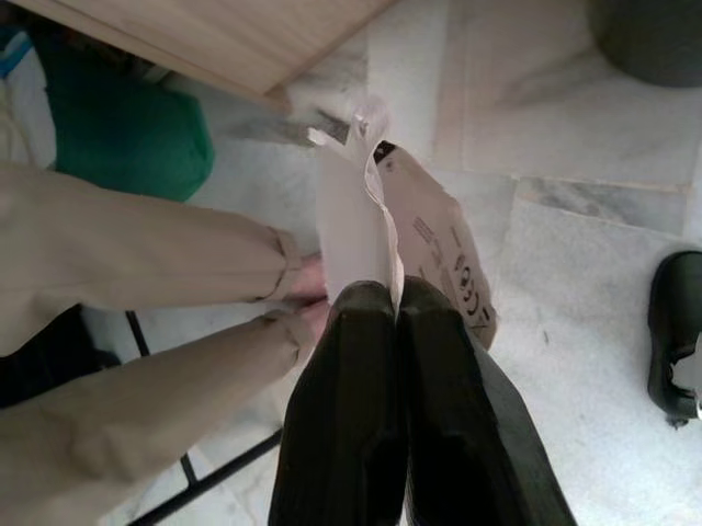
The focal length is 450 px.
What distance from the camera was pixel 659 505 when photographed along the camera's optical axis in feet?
1.79

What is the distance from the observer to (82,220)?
34.7 cm

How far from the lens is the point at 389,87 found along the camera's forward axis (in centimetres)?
68.6

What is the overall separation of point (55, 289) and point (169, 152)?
547mm

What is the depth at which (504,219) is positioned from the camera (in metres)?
0.62

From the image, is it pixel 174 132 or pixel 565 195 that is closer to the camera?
pixel 565 195

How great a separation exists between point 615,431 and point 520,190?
13.22 inches

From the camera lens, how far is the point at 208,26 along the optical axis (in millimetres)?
487

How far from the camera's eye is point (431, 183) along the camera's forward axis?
161mm

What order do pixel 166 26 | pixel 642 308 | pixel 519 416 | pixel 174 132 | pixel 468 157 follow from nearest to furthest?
pixel 519 416 < pixel 166 26 < pixel 642 308 < pixel 468 157 < pixel 174 132

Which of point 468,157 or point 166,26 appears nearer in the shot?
point 166,26

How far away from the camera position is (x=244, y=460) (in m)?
0.71

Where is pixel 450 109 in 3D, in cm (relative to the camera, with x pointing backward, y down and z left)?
(-65.0, -22.2, -14.0)

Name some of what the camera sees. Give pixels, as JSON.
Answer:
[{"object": "crumpled paper wrapper", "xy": [378, 230]}]

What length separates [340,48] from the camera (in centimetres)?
71.2

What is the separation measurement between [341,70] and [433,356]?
729mm

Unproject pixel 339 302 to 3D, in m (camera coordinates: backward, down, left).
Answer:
(-0.084, 0.008, 0.003)

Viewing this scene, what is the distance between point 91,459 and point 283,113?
0.60 metres
